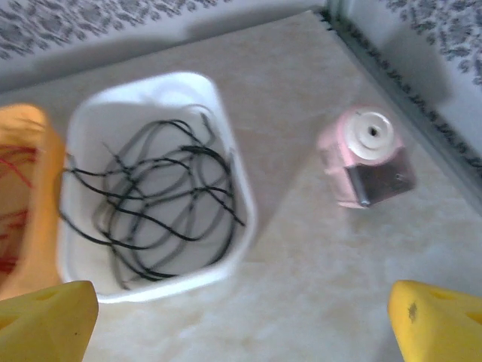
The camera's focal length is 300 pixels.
Operator: Tell me whether the orange bin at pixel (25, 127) is left or right of the end effector.
Robot: I'm going with left.
Operator: Distance the end effector must still advance to draw even with the orange bin? No need to be exact.
Robot: 287 millimeters from the fingertips.
